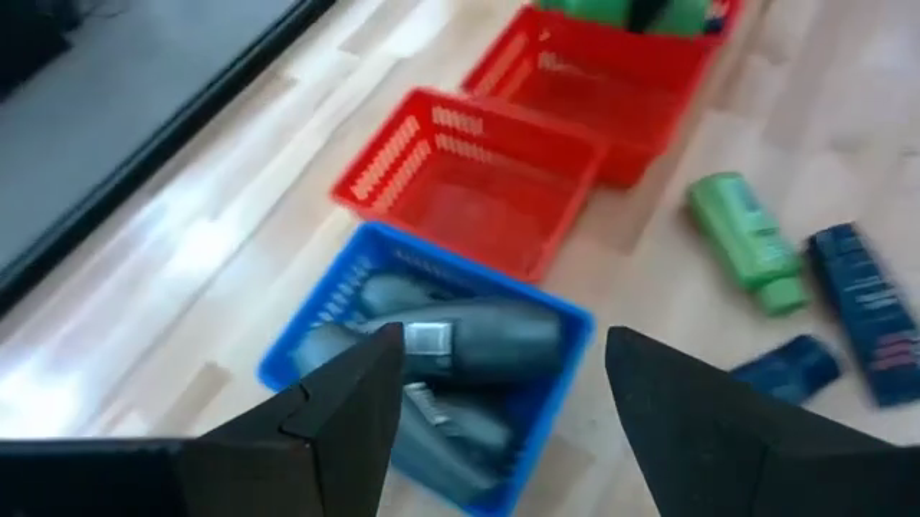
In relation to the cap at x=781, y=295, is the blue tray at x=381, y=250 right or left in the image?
left
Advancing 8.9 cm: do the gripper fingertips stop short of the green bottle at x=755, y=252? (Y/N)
Y
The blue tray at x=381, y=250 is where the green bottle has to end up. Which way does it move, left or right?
left
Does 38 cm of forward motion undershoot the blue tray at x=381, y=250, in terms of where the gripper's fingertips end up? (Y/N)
N
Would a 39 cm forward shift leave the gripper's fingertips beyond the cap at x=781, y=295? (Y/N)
Y
